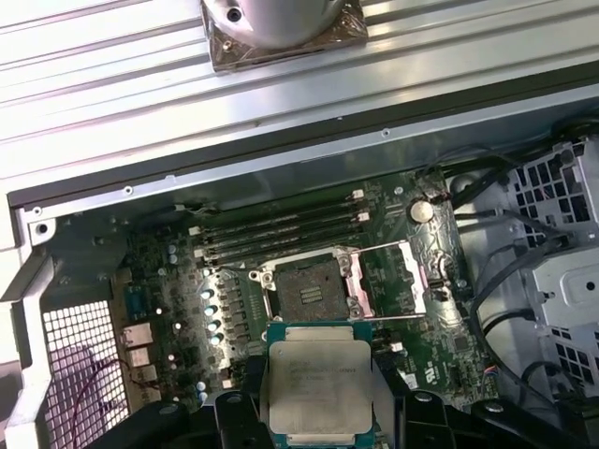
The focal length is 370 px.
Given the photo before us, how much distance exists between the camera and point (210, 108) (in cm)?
37.5

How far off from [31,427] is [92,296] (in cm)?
10.9

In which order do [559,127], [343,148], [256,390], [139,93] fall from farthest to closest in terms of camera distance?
1. [139,93]
2. [559,127]
3. [343,148]
4. [256,390]

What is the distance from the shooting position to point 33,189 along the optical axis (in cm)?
19.5

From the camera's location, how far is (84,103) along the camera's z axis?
378 mm

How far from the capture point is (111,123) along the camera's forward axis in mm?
375

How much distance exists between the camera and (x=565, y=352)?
32.0cm

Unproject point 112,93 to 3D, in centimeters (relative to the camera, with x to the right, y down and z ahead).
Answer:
(-18.9, -13.9, 37.8)

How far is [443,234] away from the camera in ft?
1.103

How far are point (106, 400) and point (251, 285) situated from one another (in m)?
0.140

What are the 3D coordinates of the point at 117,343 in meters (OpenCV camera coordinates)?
(-0.147, 0.094, 0.302)

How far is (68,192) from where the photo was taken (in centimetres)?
19.4

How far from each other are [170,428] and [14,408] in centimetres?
15.8

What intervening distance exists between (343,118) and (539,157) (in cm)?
20.5

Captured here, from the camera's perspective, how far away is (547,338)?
0.338 meters

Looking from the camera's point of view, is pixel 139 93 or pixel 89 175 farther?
pixel 139 93

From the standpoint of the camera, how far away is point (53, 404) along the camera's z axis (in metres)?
0.220

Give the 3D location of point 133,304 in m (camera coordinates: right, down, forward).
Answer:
(-0.146, 0.067, 0.329)

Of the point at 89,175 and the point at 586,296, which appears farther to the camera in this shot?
the point at 586,296

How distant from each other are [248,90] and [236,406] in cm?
33.1

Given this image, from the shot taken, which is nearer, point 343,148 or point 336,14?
point 343,148

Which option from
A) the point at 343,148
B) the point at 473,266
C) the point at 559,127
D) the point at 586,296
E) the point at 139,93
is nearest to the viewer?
the point at 343,148

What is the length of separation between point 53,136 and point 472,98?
38.6 cm
